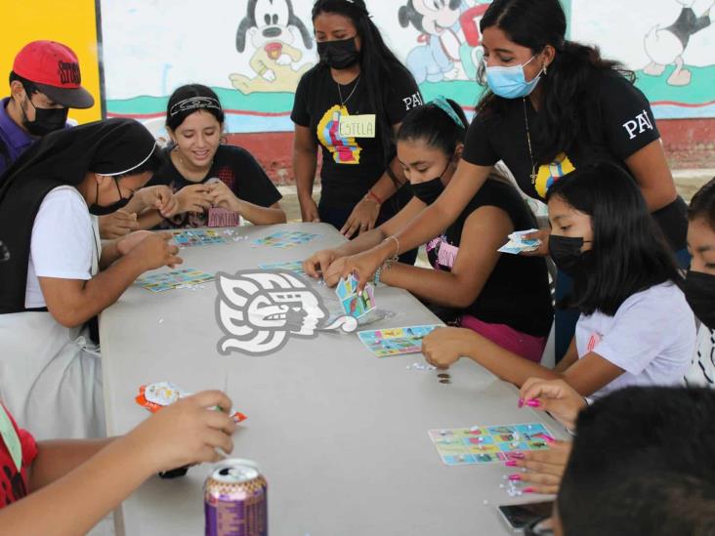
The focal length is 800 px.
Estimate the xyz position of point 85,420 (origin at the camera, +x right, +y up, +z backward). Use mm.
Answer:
(-715, -400, -2102)

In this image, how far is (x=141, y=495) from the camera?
1.16 metres

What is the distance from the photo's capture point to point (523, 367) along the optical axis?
166 cm

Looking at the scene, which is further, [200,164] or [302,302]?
[200,164]

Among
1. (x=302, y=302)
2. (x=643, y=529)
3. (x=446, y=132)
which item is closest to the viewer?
(x=643, y=529)

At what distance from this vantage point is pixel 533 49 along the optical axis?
2215 millimetres

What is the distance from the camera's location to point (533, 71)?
2246 millimetres

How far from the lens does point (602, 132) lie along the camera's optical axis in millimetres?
2203

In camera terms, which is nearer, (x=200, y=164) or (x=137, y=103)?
(x=200, y=164)

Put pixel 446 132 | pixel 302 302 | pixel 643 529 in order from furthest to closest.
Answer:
pixel 446 132 > pixel 302 302 > pixel 643 529

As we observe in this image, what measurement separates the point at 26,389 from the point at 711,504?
6.02 ft

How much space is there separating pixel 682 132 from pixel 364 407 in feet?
28.4

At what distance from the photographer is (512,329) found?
7.86 feet

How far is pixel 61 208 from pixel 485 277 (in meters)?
1.20

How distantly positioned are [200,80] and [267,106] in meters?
0.70

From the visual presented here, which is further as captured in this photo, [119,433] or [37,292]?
[37,292]

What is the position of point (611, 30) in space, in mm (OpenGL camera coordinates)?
(2787, 2600, -8758)

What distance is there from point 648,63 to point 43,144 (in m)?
8.17

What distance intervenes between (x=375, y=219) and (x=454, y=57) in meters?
5.61

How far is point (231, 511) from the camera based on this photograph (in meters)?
0.86

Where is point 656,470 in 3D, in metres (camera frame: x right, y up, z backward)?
(0.22, -0.15, -0.59)

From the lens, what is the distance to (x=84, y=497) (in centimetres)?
100

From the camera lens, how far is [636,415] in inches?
25.4
